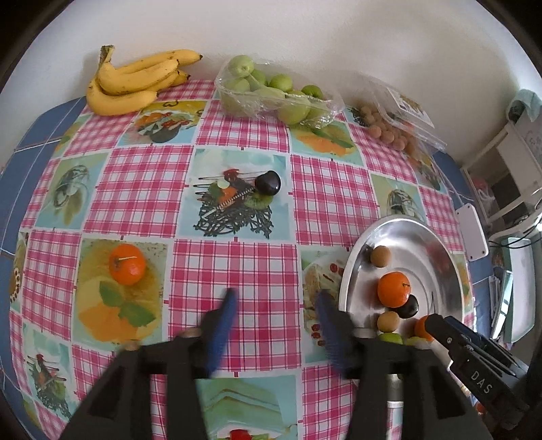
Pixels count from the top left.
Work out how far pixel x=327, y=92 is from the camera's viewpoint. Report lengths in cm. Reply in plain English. Looks like 28.1 cm.
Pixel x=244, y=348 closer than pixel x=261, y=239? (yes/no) yes
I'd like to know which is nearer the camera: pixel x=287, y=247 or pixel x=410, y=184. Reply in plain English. Going with pixel x=287, y=247.
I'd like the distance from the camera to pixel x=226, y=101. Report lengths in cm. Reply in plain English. Looks like 23.5 cm.
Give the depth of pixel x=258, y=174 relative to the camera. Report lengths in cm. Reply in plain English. Somewhere near 23.9 cm.
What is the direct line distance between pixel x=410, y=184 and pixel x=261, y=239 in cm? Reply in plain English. It comes to 28.7 cm.
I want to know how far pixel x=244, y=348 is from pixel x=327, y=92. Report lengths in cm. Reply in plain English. The distance is about 38.2 cm.
